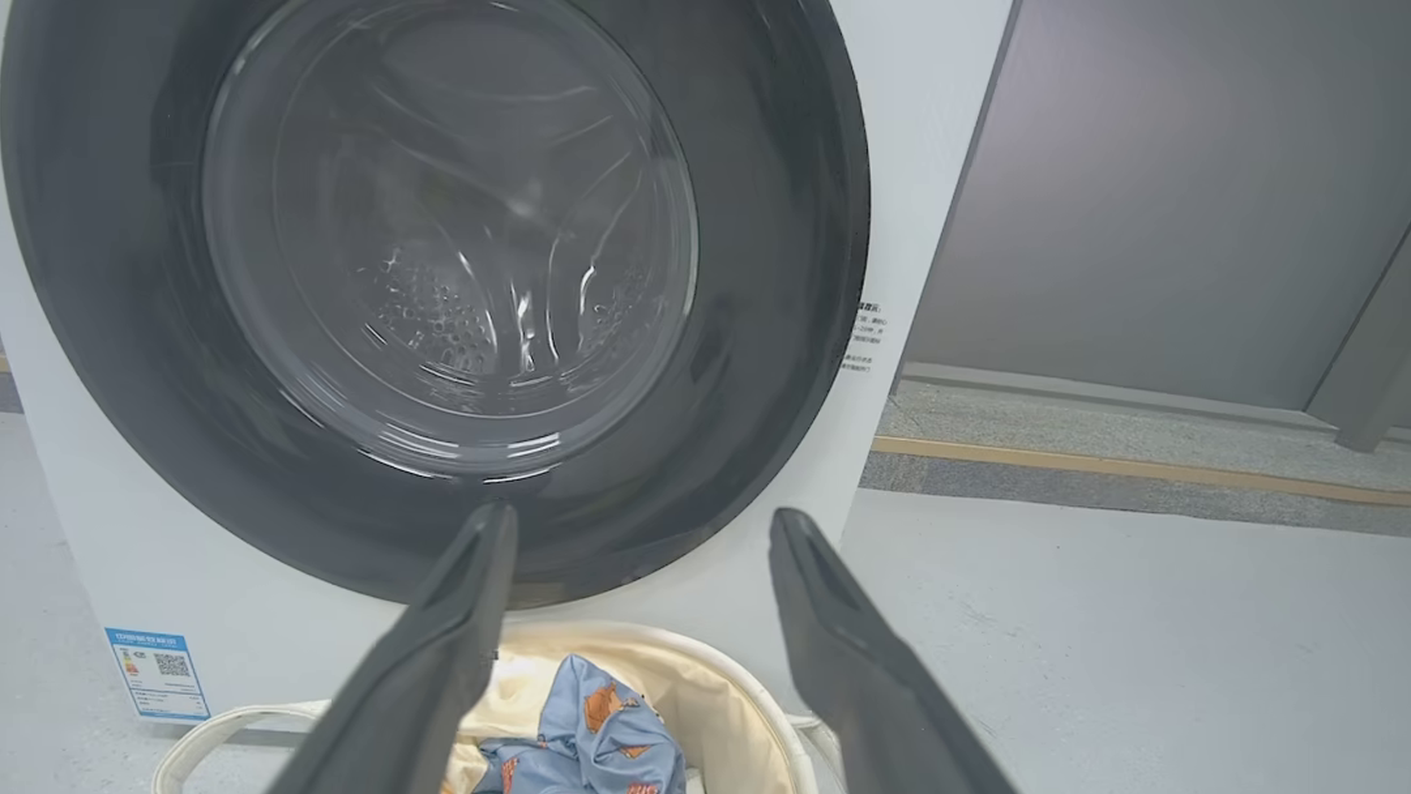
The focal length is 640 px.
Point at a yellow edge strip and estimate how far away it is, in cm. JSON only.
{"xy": [1016, 455], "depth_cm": 126.7}
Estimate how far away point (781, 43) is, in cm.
32.2
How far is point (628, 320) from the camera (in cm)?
43.4
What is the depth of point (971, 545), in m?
1.145
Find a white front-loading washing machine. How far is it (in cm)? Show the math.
Position in the image: (441, 256)
Edge pixels: (11, 360), (897, 360)
Apparent span = 897 - 11 = 886 px
True span ~ 59.9 cm
Depth = focal length * true span / apparent span = 640 * 59.9 / 886 = 43.3 cm
